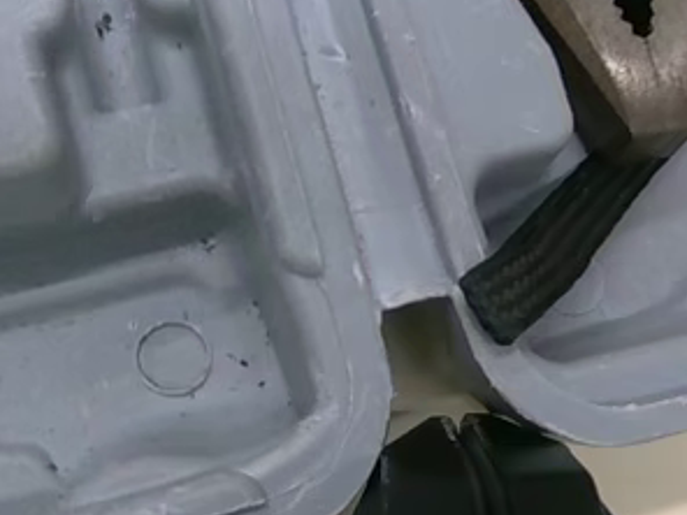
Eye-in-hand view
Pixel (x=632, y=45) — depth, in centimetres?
9.9 cm

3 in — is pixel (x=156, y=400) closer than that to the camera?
no

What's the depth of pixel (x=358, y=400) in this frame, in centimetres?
8.3 cm

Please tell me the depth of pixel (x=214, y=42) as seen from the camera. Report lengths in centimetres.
9.5 cm

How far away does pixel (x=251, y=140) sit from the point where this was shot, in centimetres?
9.0 cm

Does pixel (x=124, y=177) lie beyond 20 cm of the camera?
no

